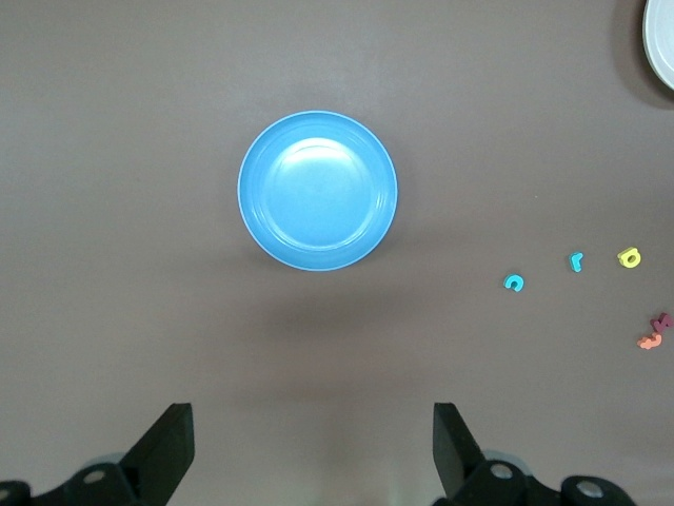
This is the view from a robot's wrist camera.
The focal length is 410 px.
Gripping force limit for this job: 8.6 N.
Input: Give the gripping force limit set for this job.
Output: 8.6 N
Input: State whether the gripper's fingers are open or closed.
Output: The gripper's fingers are open, with a wide gap between them.
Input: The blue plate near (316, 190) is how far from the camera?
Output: 52.3 centimetres.
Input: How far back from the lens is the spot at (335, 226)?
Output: It's about 53.3 centimetres away.
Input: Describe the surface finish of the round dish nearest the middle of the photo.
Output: It is smooth and glossy, with a bright reflection near the top of its centre.
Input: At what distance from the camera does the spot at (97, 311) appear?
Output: 55.7 centimetres or so.
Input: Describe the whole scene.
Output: A blue plate sits on a plain grey-brown surface, with part of a white plate showing at the top right corner. A few small colourful letter-like pieces are scattered on the right side. Two dark gripper fingers reach in from the bottom edge.
